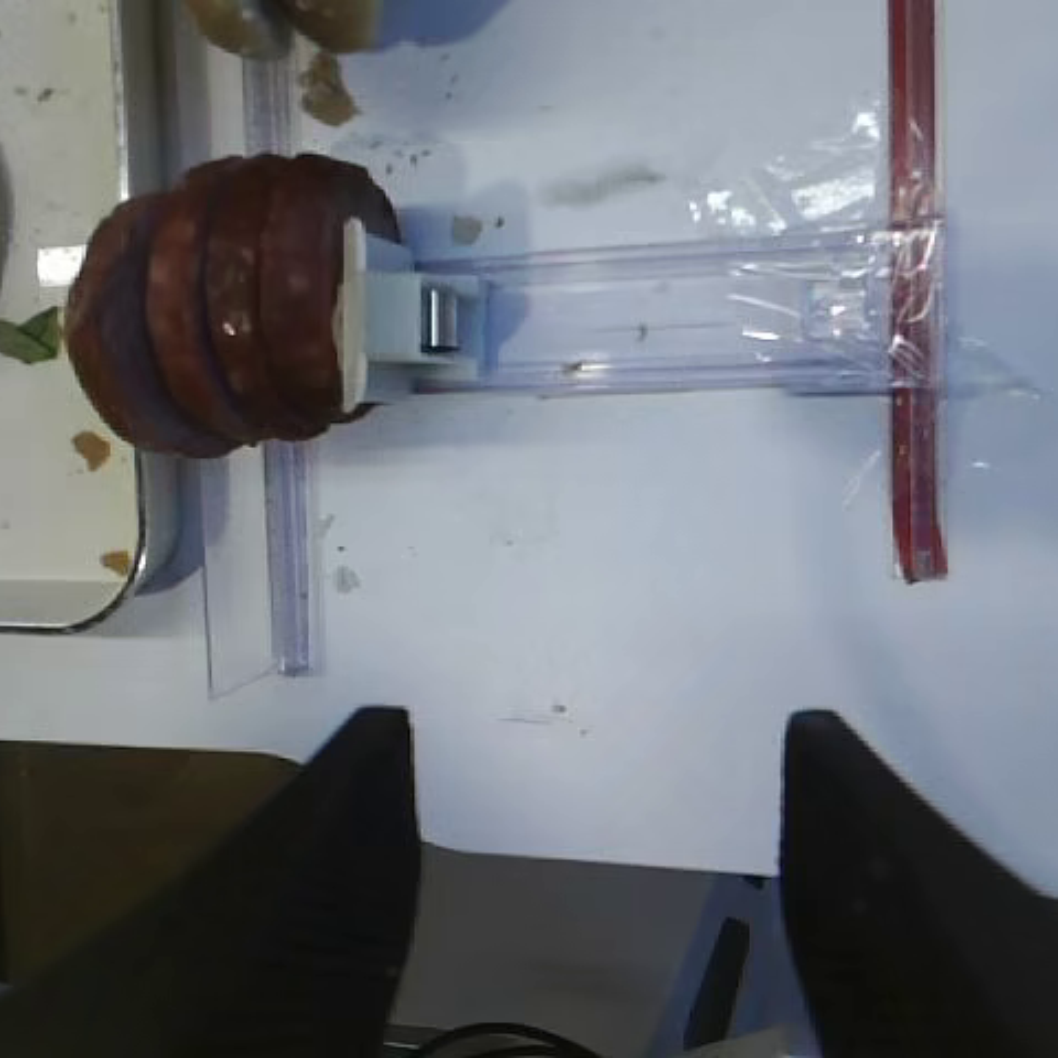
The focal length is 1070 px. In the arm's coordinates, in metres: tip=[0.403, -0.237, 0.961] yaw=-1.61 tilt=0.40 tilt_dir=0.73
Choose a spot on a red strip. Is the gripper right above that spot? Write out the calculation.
Red strip: at (911, 490)
Where the gripper would land: (771, 573)
Offset right in the image ≈ 0.033 m
Offset up in the image ≈ 0.021 m
Image right, in the arm's axes = (cos(yaw), sin(yaw)) = (cos(-1.61), sin(-1.61)) = (-0.039, -0.999)
Image up, in the arm's axes = (-sin(yaw), cos(yaw)) = (0.999, -0.039)
Move = offset right × image right + offset up × image up = 0.033 × (-0.039, -0.999) + 0.021 × (0.999, -0.039) = (0.020, -0.034) m
Goal = tip + move = (0.403, -0.237) + (0.020, -0.034) = (0.423, -0.271) m
Distance to move = √(0.020² + (-0.034)²) = 0.039 m
Lined up (within 0.02 m)? 0.039 ≥ 0.02, so no
